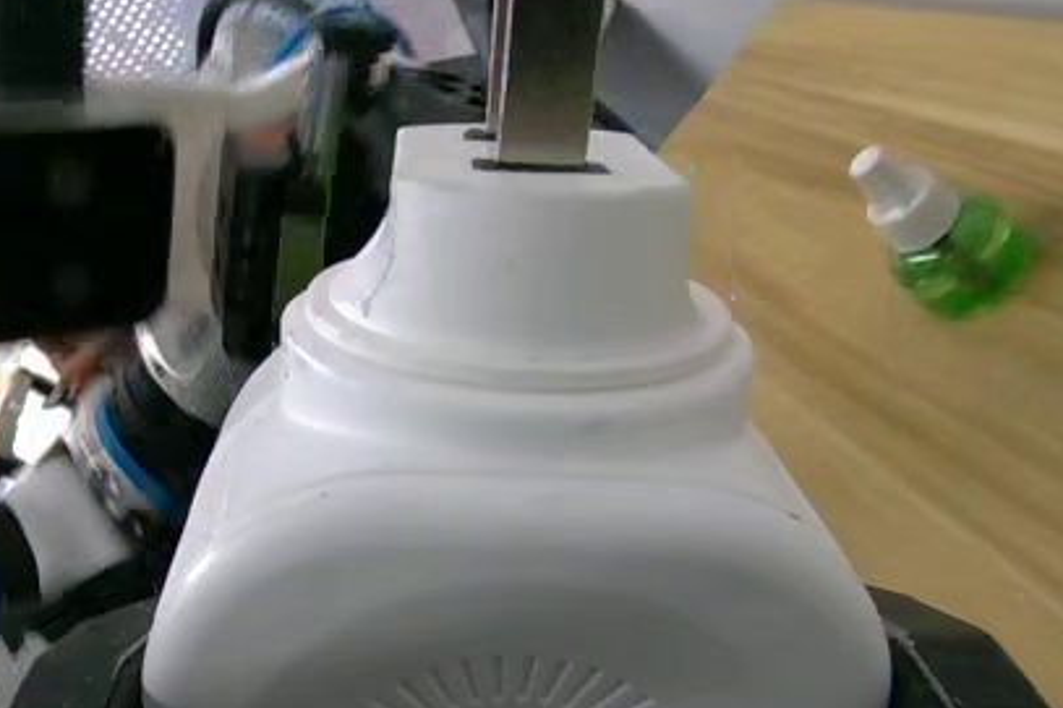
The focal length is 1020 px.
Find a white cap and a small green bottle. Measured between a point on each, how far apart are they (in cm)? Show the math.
White cap: at (910, 202), depth ≈ 38.7 cm
Small green bottle: at (962, 254), depth ≈ 39.3 cm
Offset in the image plane ≈ 3.0 cm
Depth offset = 39.3 - 38.7 = 0.6 cm
Distance = √(offset in the image plane² + depth offset²) = √(3.0² + 0.6²) = 3.1 cm
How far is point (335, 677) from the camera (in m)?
0.072
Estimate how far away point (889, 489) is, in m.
0.386
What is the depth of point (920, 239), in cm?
39.4
